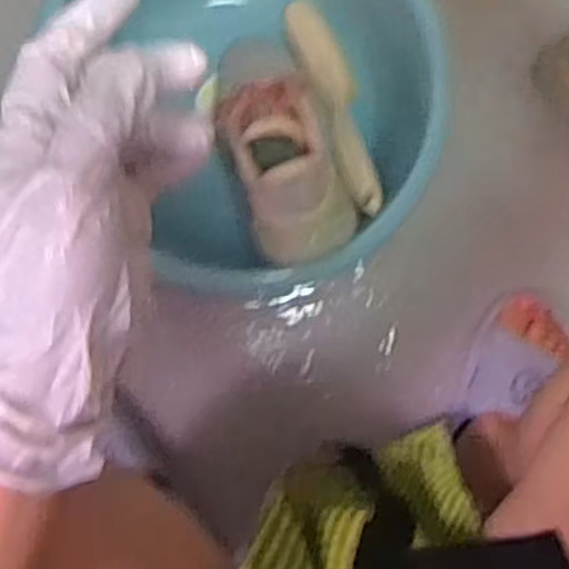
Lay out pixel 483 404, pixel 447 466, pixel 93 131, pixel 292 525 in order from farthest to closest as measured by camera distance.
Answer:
pixel 483 404, pixel 447 466, pixel 292 525, pixel 93 131

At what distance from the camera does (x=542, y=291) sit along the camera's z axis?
85.8 cm

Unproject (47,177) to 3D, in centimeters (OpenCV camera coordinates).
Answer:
(-7.8, -3.5, 26.7)

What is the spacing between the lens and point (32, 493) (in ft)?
0.990

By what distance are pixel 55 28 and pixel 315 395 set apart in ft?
1.945

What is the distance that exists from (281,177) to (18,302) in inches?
14.27

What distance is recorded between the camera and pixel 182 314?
2.603 ft

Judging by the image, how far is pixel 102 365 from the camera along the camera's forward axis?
29.2cm

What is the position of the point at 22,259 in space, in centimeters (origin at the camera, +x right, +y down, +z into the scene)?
(-8.7, -0.8, 27.1)

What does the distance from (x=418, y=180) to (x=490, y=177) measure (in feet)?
0.700

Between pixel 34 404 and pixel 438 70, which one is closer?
pixel 34 404

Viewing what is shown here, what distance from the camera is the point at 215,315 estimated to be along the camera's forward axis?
806 millimetres

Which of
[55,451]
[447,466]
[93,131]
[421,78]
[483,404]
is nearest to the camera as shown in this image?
[93,131]

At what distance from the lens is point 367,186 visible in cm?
68.0

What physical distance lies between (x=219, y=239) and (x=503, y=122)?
1.042 feet

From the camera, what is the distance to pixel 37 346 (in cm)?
27.6

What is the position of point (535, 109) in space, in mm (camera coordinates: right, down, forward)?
(254, -177, 831)

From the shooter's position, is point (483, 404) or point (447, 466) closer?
point (447, 466)

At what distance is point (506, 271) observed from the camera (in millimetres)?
867

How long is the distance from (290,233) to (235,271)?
0.577 ft

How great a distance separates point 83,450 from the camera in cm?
30.8

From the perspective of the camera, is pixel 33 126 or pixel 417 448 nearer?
pixel 33 126

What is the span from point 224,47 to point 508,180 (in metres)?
0.325
